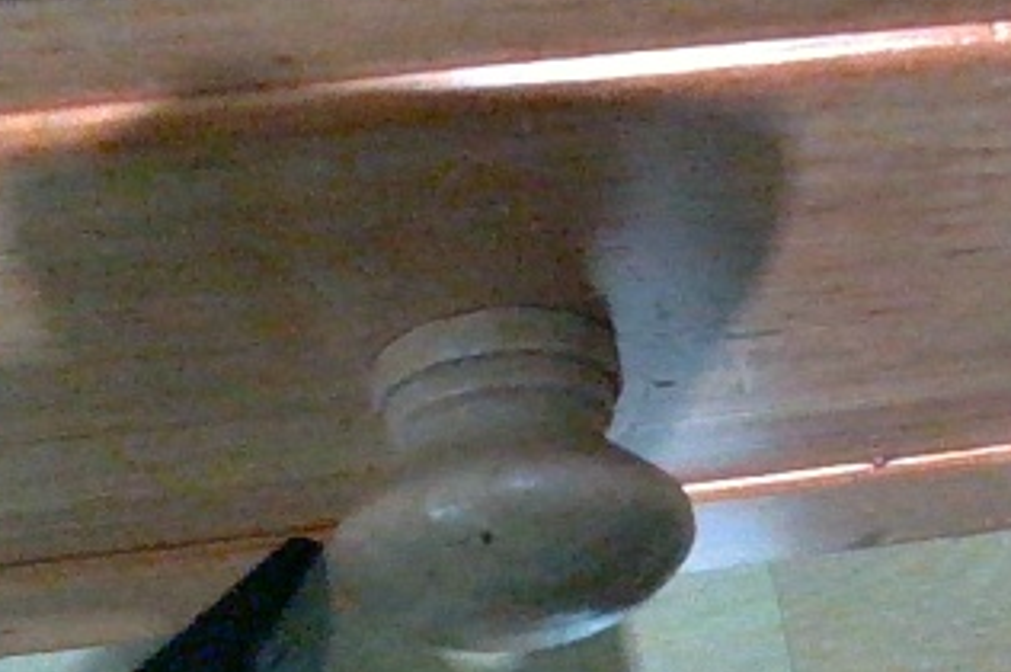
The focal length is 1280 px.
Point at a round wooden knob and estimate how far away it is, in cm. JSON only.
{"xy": [516, 500], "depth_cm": 7.9}
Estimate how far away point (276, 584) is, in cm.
9.1
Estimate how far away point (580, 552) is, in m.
0.083
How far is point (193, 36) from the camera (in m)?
0.062
